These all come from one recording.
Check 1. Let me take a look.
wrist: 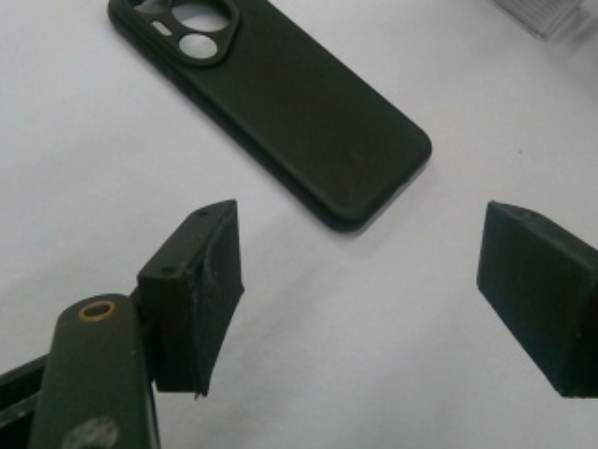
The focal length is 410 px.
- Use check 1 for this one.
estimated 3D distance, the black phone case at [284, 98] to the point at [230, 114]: 2.9 cm.
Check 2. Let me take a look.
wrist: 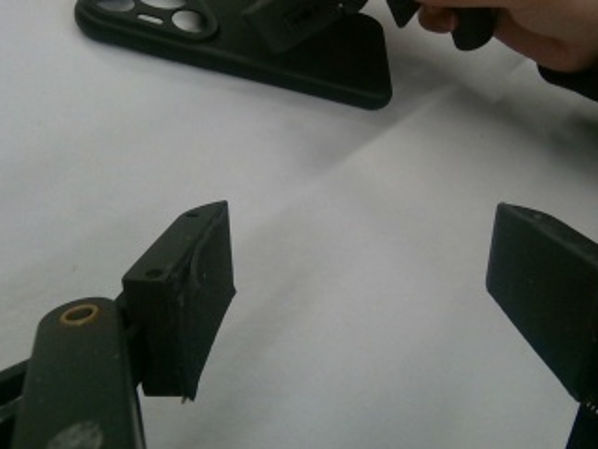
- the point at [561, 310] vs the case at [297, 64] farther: The case at [297, 64].
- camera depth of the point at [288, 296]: 16.4 cm.
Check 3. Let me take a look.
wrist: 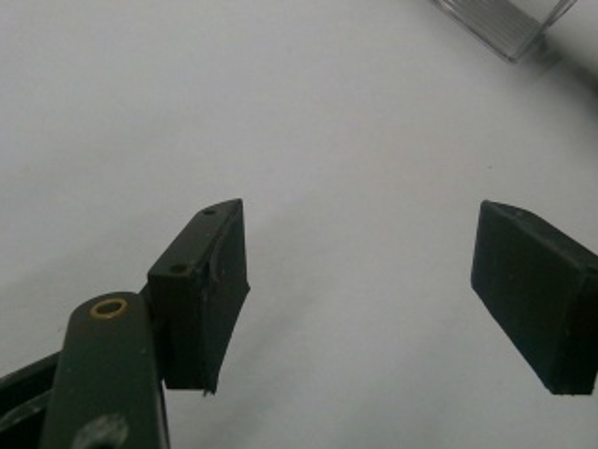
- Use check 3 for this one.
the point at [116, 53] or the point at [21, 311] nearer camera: The point at [21, 311].
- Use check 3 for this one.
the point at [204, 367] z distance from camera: 7.6 cm.
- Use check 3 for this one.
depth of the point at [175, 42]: 22.0 cm.
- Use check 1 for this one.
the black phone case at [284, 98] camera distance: 19.4 cm.
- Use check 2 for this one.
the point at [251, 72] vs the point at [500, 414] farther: The point at [251, 72].
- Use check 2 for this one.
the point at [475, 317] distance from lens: 18.5 cm.
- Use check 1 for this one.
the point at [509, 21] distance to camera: 29.3 cm.
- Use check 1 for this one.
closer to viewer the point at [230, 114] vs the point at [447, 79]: The point at [230, 114].
